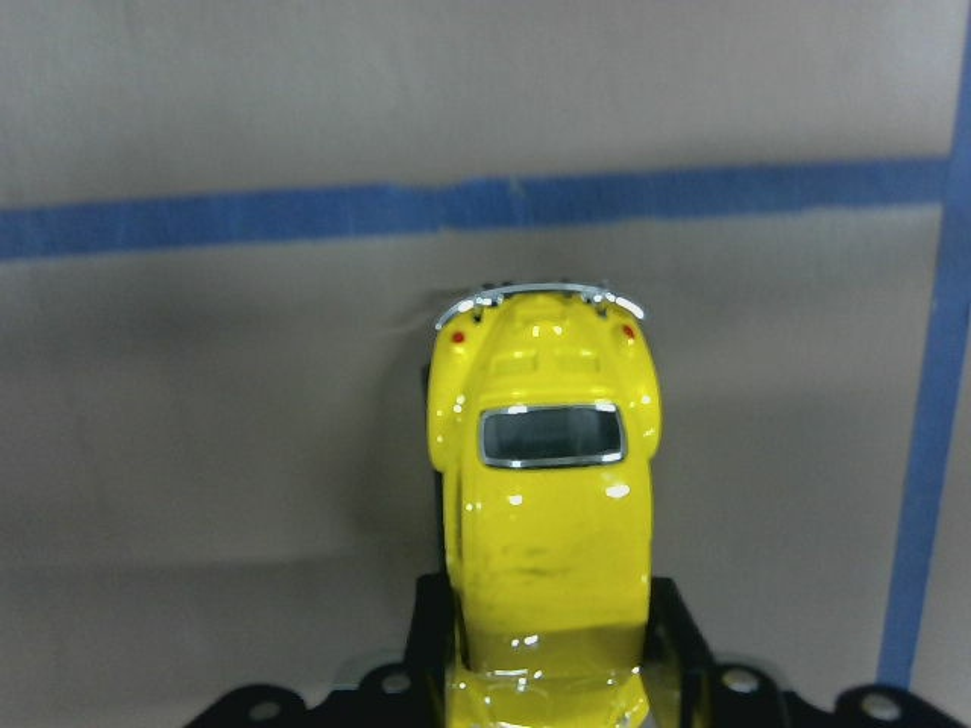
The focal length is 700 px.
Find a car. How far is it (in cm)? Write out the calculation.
Pixel: (543, 398)
Edge pixels: (442, 505), (651, 505)
Span in the image = 651 − 442 = 209 px
Real span ≈ 4.0 cm
Depth = focal length × real span ÷ span in the image = 700 × 4.0 ÷ 209 = 13.4 cm
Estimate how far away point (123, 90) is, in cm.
13.1
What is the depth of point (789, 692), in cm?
10.8
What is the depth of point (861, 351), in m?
0.156
